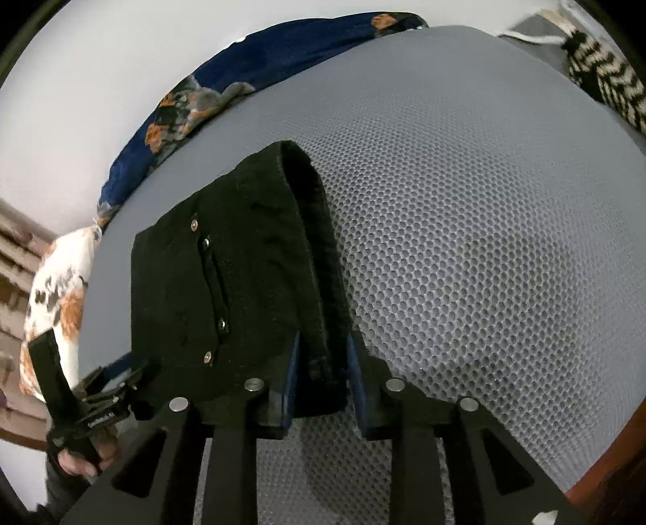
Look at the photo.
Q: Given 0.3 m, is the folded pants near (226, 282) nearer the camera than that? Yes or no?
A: Yes
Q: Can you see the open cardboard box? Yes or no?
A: No
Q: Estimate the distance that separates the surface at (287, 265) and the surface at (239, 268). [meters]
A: 0.038
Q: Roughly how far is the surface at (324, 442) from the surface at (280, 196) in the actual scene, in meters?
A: 0.156
